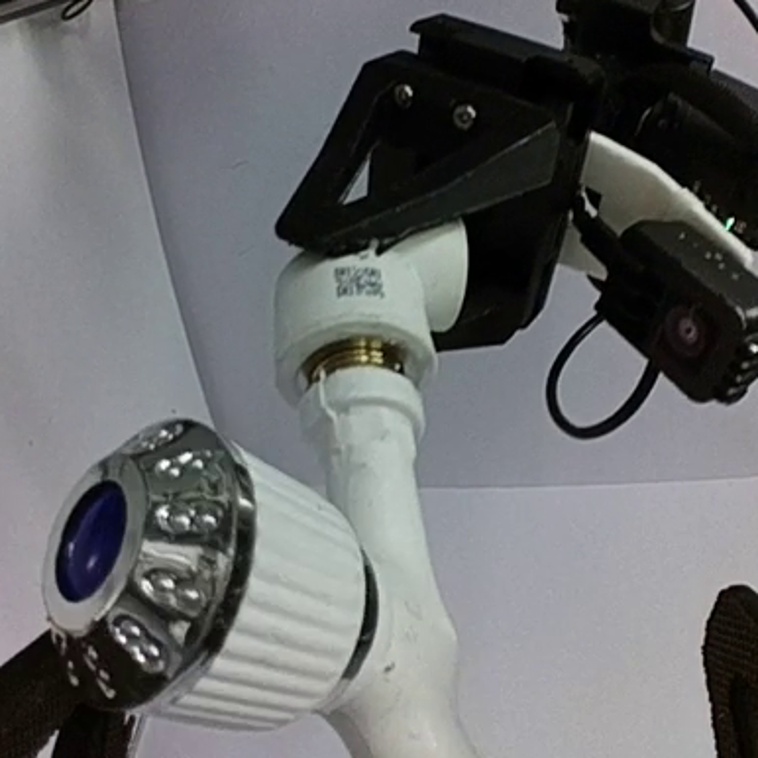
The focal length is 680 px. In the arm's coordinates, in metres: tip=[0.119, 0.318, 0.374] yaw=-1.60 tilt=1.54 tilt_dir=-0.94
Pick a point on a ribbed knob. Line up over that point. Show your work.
Ribbed knob: pixel (211, 595)
Spot straight below the gripper: (374, 630)
Offset right in the image ~ -0.025 m
Offset up in the image ~ 0.011 m
Image right, in the arm's axes = (cos(yaw), sin(yaw)) = (cos(-1.60), sin(-1.60)) = (-0.029, -1.000)
Image up, in the arm's axes = (-sin(yaw), cos(yaw)) = (1.000, -0.029)
Move = offset right * image right + offset up * image up = -0.025 * (-0.029, -1.000) + 0.011 * (1.000, -0.029) = (0.012, 0.025) m
Goal = tip + move = (0.119, 0.318) + (0.012, 0.025) = (0.131, 0.343) m
Length of the move = sqrt(0.012**2 + 0.025**2) = 0.028 m
Lined up already (within 0.02 m)? 0.028 >= 0.02, so no
